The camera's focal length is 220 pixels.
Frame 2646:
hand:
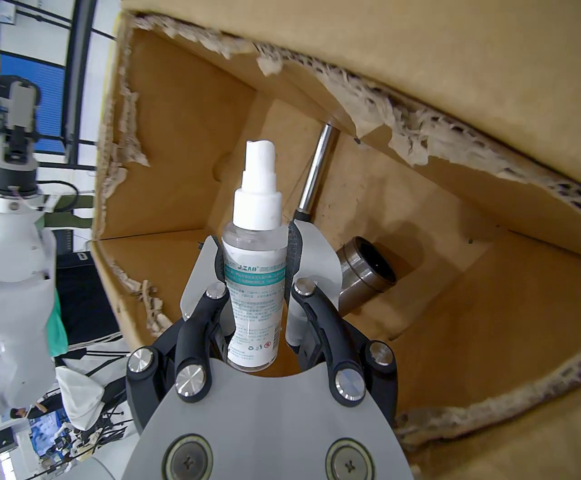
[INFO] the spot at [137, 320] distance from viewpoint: 20.3 cm
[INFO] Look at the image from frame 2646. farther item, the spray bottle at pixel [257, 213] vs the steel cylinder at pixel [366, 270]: the steel cylinder
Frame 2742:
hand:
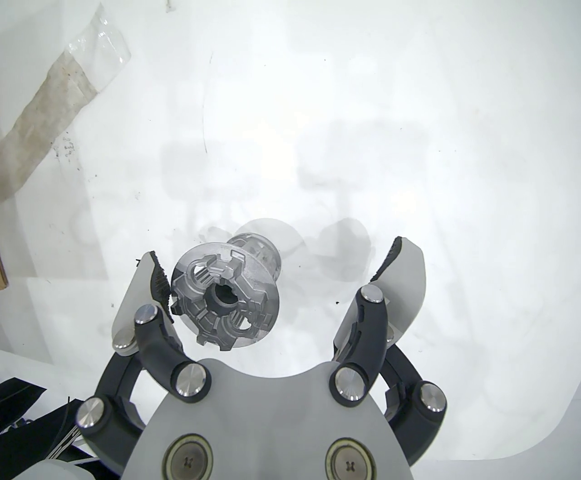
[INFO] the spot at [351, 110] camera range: 12.9 cm
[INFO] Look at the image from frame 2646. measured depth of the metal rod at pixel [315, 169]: 22.8 cm
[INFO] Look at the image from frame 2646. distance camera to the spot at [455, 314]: 14.1 cm
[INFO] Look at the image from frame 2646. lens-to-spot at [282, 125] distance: 25.7 cm
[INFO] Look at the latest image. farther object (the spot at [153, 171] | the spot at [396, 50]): the spot at [153, 171]
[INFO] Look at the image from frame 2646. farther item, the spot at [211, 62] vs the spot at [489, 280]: the spot at [211, 62]
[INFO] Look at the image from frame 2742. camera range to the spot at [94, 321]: 20.2 cm
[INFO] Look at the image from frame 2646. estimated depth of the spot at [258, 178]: 10.6 cm
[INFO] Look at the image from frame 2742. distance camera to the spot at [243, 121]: 14.1 cm
